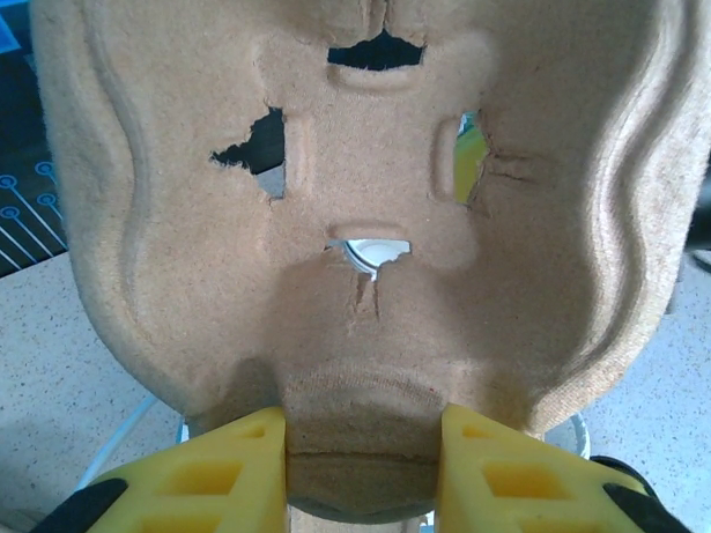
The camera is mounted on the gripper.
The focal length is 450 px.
Of the point at 701,346 and the point at 86,82, is the latter farther from the camera? Return a boolean.
false
Camera distance of the point at 650,98? [cm] No need to be exact. Reply in plain English.
Depth: 7 cm.
12 cm — is the point at 115,29 closer than that to the camera? Return a boolean.
true
Is the gap between the camera and the point at 349,478 smaller than 10 cm? Return a boolean.
true
